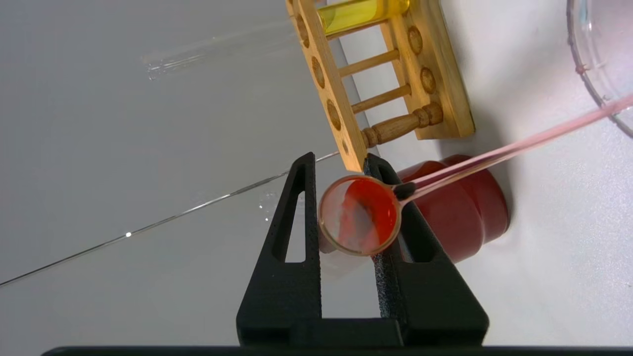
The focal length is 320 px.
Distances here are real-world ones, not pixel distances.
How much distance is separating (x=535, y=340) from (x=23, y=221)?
0.552 m

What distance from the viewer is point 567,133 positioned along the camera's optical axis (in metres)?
0.156

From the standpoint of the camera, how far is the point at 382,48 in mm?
308

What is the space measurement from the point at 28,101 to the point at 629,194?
535mm

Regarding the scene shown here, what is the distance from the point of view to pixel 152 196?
15.95 inches

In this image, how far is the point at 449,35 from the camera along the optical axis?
210 millimetres

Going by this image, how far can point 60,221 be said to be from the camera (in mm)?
392

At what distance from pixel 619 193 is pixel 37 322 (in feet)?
1.901

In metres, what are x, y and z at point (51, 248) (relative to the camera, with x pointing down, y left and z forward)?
(0.091, 0.327, 0.394)

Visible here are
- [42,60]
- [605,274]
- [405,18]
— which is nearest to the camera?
[605,274]

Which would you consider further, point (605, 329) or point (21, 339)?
point (21, 339)

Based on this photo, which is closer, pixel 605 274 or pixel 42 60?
pixel 605 274

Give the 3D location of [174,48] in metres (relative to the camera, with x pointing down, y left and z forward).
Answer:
(-0.157, 0.171, 0.390)

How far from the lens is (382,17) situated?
0.220m

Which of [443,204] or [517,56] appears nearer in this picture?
[517,56]

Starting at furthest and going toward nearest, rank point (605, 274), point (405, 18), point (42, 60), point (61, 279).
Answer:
point (61, 279) → point (42, 60) → point (405, 18) → point (605, 274)

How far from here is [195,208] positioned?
41.5 centimetres

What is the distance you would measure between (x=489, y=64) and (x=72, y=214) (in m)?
0.468

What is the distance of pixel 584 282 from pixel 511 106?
0.110 m

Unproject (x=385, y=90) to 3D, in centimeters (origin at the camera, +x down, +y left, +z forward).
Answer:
(-9.0, -7.7, 33.8)

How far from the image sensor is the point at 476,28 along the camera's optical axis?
0.607 feet

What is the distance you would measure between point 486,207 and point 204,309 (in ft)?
1.241

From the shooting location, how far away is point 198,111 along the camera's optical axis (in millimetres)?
402
